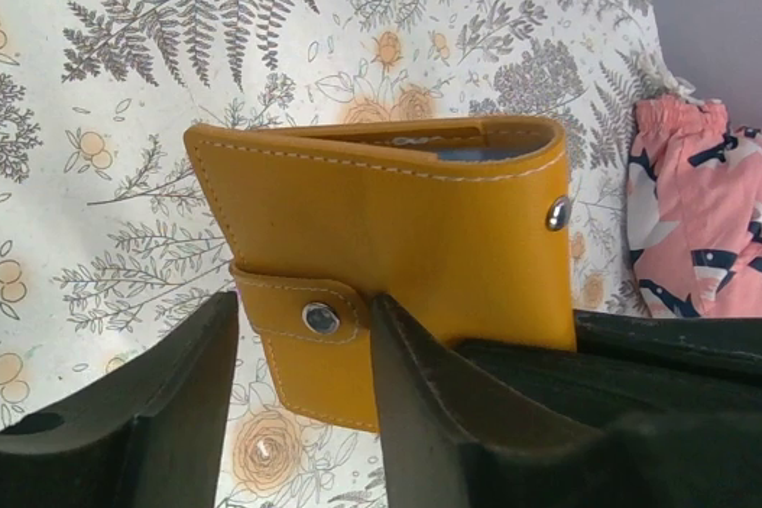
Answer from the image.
Measured at the fingertips, my distance to the card holder seen at 411,209 is 4.3 cm.
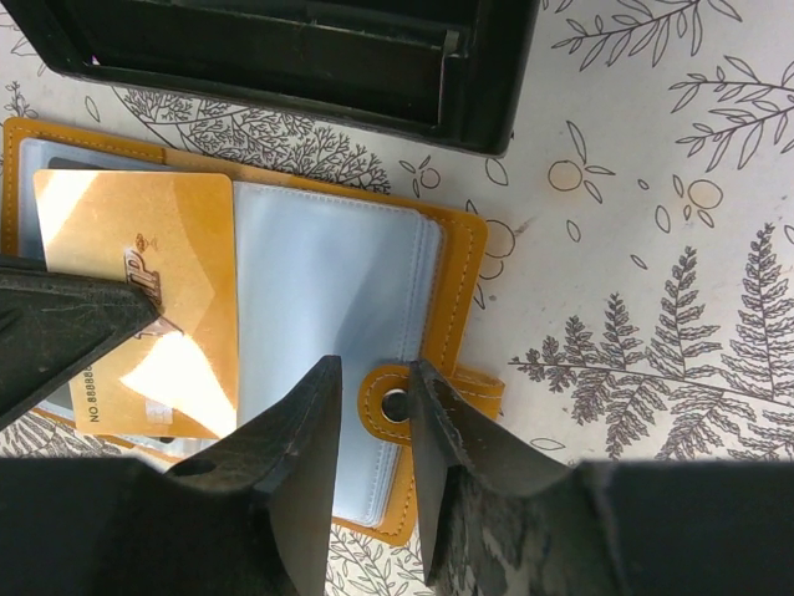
Measured at the fingertips, my distance to the card holder seen at 462,227 is 4.6 cm.
